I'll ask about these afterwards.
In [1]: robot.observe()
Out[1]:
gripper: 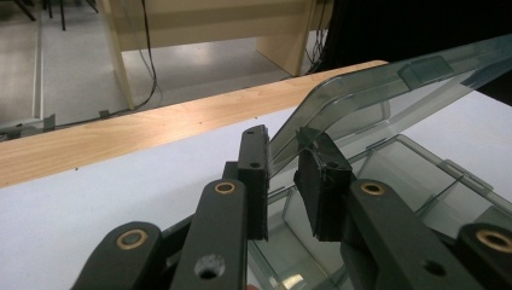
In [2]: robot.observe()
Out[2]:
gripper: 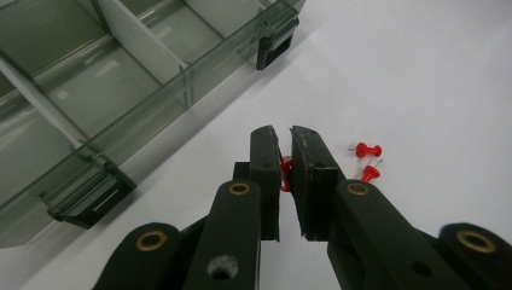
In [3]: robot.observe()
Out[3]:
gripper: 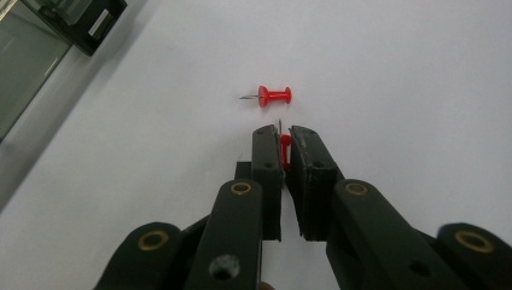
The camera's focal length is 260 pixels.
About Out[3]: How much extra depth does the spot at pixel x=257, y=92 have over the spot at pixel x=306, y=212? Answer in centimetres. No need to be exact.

4 cm

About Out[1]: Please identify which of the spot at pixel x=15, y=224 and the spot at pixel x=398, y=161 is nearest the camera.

The spot at pixel x=15, y=224

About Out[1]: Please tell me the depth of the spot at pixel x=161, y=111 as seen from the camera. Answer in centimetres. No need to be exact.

36 cm

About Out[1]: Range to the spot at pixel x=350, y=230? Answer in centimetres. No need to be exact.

7 cm

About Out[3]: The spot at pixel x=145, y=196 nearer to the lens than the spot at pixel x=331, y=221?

Nope

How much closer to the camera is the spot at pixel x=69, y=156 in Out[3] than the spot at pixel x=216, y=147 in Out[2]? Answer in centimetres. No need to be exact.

4 cm

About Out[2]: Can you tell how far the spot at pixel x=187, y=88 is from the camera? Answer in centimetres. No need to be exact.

12 cm

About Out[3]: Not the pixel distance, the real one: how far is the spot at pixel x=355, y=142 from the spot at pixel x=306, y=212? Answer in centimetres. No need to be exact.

5 cm

